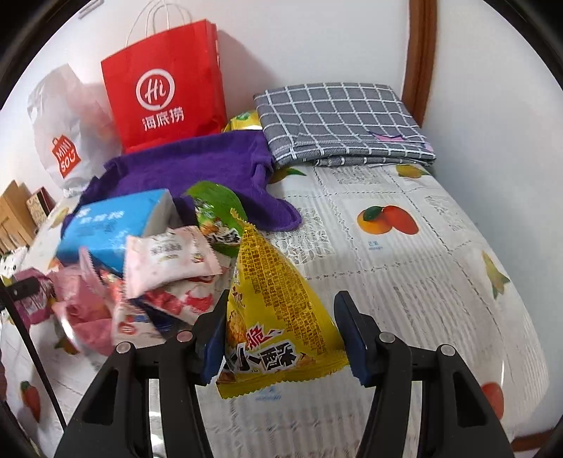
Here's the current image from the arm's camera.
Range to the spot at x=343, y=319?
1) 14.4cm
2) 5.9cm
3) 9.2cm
3
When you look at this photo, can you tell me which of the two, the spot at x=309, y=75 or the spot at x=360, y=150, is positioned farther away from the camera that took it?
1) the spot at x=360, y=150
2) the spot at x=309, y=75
2
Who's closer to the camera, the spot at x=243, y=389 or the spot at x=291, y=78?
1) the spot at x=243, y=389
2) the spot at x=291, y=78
1
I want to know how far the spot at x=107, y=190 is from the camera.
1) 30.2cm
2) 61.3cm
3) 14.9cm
1
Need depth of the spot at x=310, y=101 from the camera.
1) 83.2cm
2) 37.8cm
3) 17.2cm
2
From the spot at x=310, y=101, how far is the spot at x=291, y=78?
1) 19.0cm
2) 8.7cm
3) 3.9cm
2
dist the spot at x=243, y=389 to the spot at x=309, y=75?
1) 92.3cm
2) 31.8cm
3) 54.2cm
3
